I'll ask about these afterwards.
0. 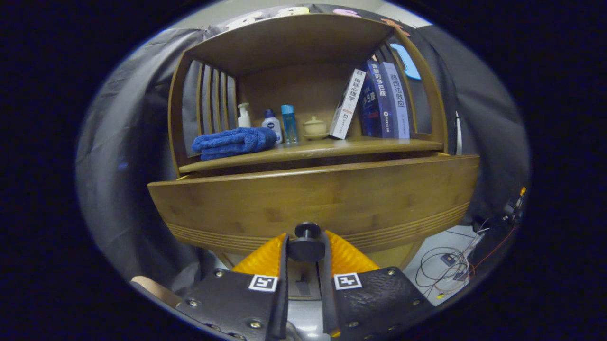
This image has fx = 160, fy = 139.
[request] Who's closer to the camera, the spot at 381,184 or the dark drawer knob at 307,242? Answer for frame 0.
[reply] the dark drawer knob at 307,242
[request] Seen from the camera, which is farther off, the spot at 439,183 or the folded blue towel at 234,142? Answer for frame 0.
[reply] the folded blue towel at 234,142
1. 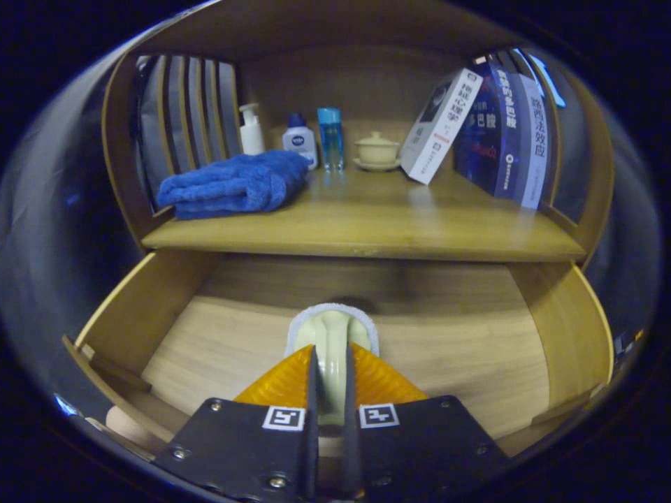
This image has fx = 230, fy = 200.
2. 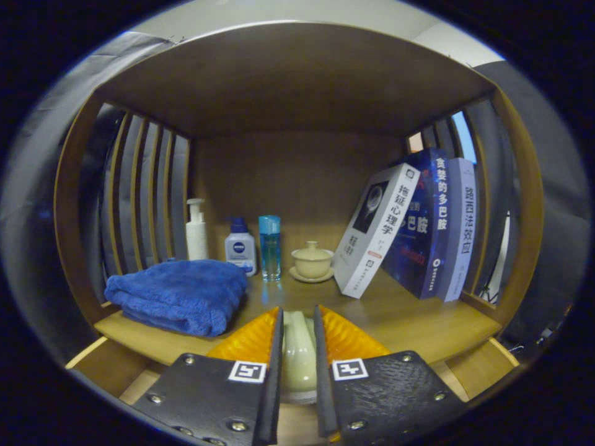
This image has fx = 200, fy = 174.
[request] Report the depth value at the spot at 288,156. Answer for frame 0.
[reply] approximately 22.6 centimetres
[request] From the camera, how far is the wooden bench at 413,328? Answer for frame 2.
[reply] approximately 18.8 centimetres
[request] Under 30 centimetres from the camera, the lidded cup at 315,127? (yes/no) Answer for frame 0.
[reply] no
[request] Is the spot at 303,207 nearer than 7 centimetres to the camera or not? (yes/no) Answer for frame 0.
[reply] no
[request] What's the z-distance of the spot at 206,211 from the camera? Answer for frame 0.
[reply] approximately 15.9 centimetres
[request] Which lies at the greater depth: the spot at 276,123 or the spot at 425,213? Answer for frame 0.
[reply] the spot at 276,123
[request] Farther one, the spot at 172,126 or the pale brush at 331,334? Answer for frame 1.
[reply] the spot at 172,126
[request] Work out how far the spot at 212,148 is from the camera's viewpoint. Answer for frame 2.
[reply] approximately 43.4 centimetres
